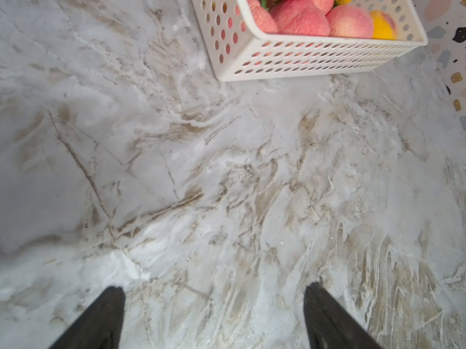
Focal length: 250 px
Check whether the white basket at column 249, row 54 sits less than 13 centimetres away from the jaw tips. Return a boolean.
False
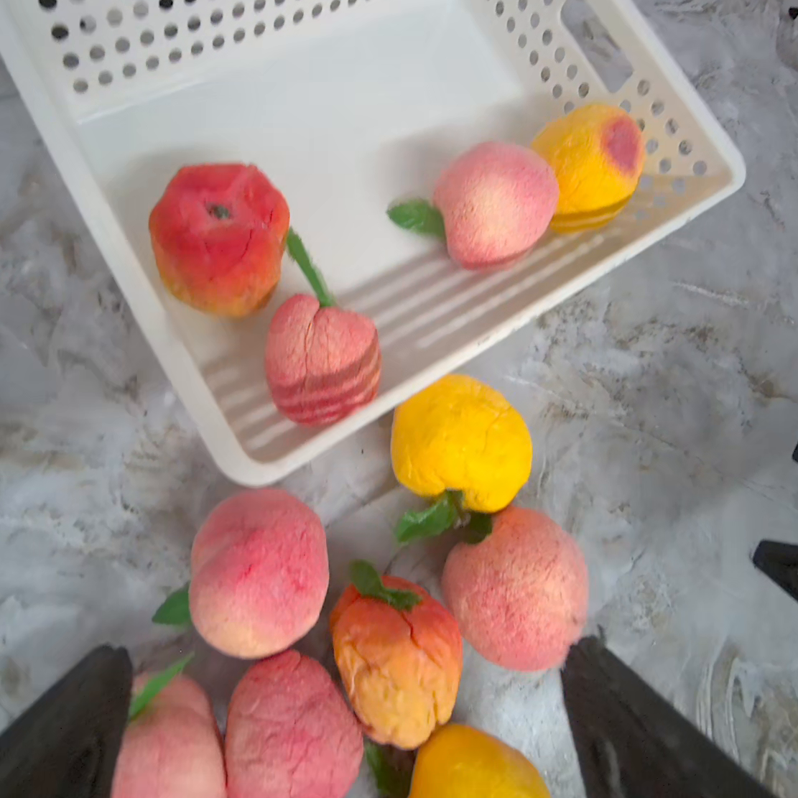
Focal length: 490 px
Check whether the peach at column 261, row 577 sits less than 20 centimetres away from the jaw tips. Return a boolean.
True
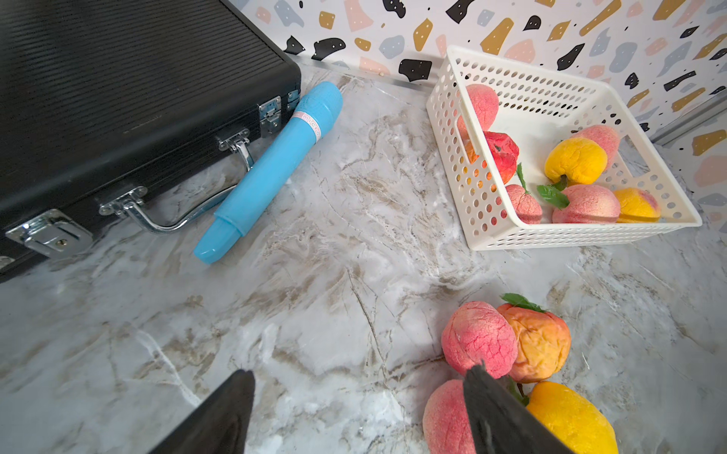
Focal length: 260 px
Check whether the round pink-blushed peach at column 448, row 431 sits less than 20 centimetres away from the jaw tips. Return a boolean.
True
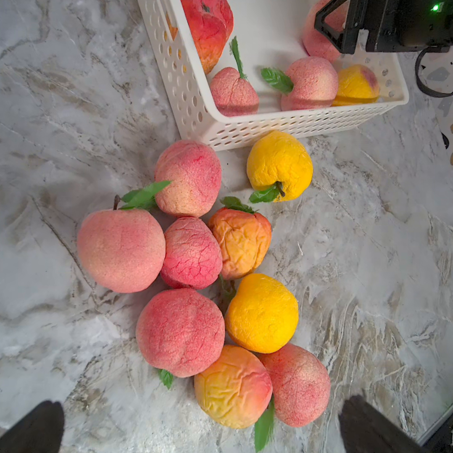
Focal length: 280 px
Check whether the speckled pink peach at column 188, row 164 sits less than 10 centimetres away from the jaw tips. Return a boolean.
False
